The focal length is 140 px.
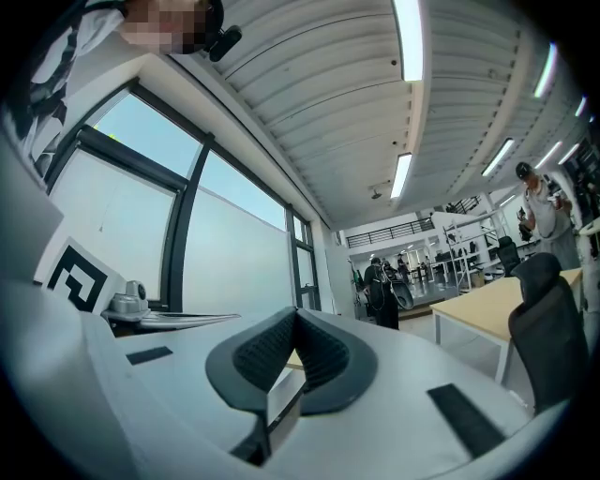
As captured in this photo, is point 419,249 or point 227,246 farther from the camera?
point 419,249

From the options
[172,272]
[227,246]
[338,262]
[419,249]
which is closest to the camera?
[172,272]

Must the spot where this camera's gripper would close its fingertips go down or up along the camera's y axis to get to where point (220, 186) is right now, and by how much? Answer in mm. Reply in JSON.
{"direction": "up", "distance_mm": 615}

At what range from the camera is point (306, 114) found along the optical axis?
4.145 feet

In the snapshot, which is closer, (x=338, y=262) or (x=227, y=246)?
(x=227, y=246)

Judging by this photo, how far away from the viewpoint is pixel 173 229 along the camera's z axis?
744 millimetres

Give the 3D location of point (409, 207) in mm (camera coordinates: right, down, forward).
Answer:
(3164, -938, 3285)

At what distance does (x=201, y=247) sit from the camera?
38.45 inches

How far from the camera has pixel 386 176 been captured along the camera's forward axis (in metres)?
2.305

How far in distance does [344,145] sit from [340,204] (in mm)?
1665

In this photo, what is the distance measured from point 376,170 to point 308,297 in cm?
265.4

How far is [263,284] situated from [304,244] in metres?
1.395

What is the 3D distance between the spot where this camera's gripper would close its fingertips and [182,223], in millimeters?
1005

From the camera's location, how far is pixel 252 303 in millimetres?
1314

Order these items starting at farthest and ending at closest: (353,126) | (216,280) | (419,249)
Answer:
(419,249) > (353,126) > (216,280)

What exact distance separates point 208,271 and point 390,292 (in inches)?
89.95

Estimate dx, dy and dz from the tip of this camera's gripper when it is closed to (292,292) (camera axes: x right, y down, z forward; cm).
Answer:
(-3.3, 71.7, 193.2)

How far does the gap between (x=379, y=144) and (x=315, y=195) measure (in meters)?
1.491

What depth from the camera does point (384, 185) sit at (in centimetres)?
254.9

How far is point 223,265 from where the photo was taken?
1.135 m

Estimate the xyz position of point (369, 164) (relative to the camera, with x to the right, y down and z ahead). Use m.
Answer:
(1.224, -1.268, 2.021)

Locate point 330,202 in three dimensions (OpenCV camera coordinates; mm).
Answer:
(800, -882, 3151)

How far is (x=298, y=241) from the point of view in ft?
8.360

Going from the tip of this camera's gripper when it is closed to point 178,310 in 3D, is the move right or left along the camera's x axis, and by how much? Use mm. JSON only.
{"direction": "left", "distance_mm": 665}

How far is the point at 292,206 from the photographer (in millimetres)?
2650

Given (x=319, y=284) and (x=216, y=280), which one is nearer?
(x=216, y=280)

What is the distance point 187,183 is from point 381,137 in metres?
2.292
